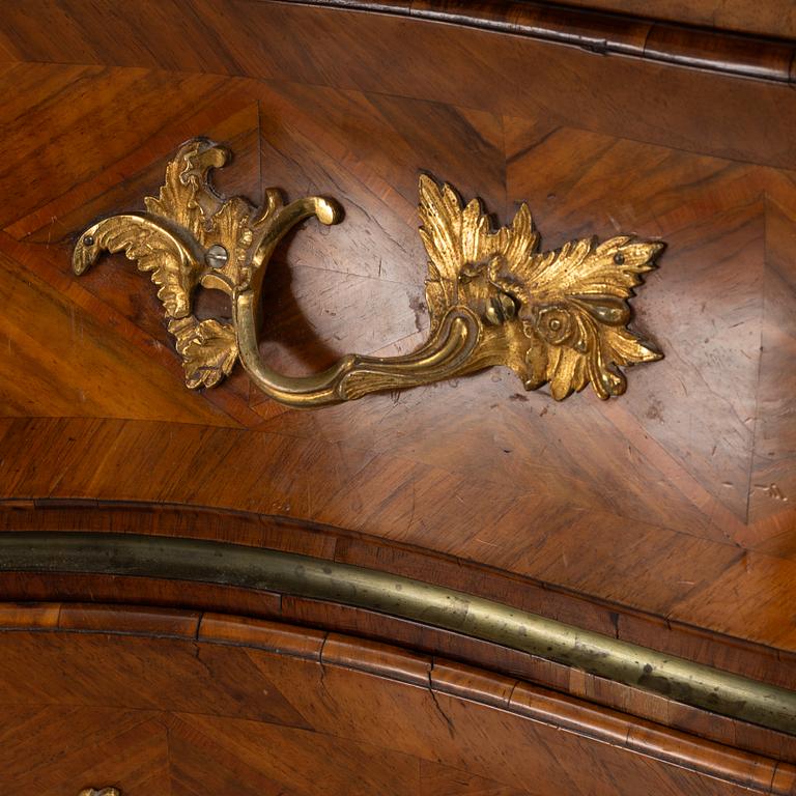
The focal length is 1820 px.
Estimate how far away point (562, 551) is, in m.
0.557
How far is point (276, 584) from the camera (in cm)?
61.4
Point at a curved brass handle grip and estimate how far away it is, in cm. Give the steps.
Position in the image: (462, 288)
Edge pixels: (77, 247), (657, 354)
Size in pixels = sqrt((657 - 77)^2 + (354 - 247)^2) = 590 px
Physical size: about 17.5 cm
Depth = focal length * physical size / size in pixels = 1820 * 17.5 / 590 = 54.0 cm
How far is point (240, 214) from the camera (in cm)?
57.1
